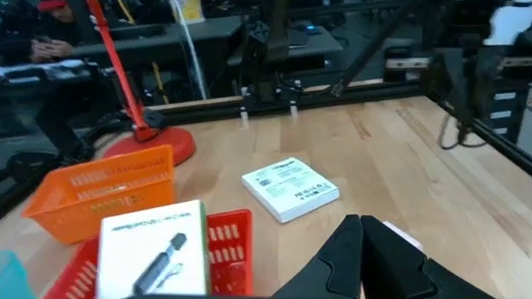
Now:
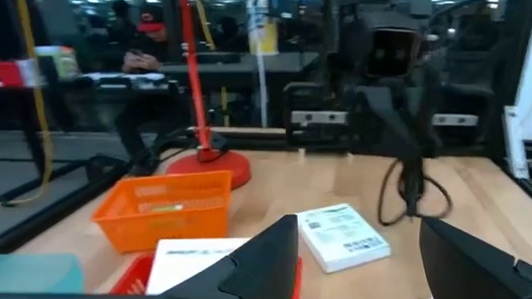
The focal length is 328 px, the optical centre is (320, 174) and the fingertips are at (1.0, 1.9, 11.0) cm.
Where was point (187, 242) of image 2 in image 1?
[132, 216]
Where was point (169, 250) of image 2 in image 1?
[114, 226]
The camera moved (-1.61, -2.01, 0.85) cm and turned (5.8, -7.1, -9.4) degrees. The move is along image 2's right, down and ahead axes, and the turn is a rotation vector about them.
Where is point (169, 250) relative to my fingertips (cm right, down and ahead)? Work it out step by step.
Same point in image 1: (114, 226)
Lens distortion: small
Without the rotation = (114, 226) rotated by (-5.8, 7.1, 9.4) degrees = (156, 226)
Disparity in y = 226 − 250 = -24 px
Pixels from centre = 226 − 174 = 52 px
Depth = (focal length × move down − pixels from centre × move ahead) ÷ disparity = (328 × (-2.01) − 52 × 0.85) ÷ (-24) = (-659.28 − 44.2) ÷ (-24) = -703.48 ÷ (-24) = 29.3 cm
Right of the camera ≈ -13.7 cm
Down from the camera ≈ 6.8 cm
Offset = (right, down, depth) − fingertips = (-13.7, 6.8, 29.3) − (1.0, 1.9, 11.0) = (-14.7, 4.9, 18.3) cm
Would the fingertips close on that exact spot? no
